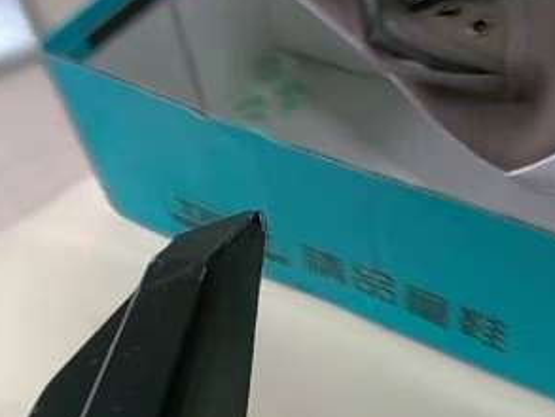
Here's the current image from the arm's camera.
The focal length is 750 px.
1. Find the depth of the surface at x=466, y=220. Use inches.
The surface at x=466, y=220 sits about 7.9 inches away.
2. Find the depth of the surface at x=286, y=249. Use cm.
It's 26.7 centimetres away.
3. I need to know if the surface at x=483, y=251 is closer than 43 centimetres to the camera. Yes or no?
yes
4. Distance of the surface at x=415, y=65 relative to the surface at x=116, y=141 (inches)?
Just about 4.4 inches.
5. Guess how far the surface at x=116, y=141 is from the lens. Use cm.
I'd estimate 28.2 centimetres.
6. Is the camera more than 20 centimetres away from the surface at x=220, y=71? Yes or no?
yes
